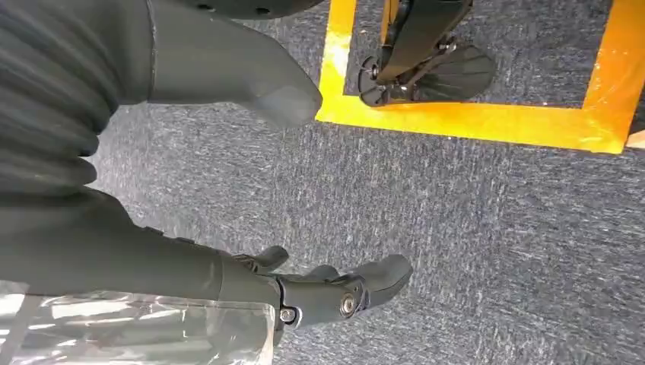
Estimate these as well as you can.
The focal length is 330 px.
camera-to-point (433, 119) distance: 22.9 inches.
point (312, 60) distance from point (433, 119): 11.4 inches.
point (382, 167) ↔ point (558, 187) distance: 11.1 inches.
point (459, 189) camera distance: 22.2 inches.
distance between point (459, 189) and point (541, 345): 10.8 inches.
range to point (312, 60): 27.6 inches.
